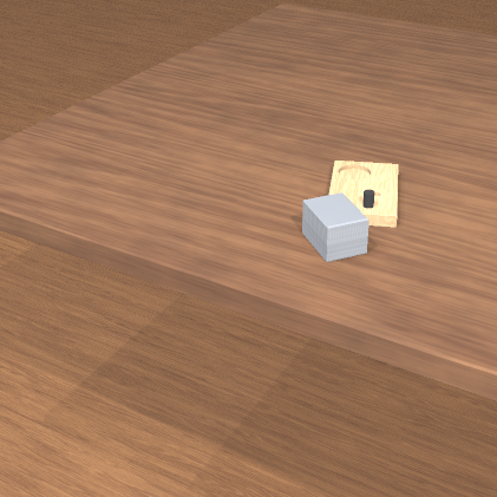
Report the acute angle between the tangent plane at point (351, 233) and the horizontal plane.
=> 90 degrees
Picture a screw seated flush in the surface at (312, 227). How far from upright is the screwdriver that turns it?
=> 90 degrees
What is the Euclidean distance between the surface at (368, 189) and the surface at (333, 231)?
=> 0.104 meters
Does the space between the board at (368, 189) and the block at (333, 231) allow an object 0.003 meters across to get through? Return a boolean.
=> true
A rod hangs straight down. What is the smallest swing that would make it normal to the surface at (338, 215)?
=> 0 degrees
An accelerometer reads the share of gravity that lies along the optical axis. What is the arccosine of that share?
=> 58 degrees
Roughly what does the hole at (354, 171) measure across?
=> 0.038 meters
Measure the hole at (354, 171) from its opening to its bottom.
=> 0.005 meters
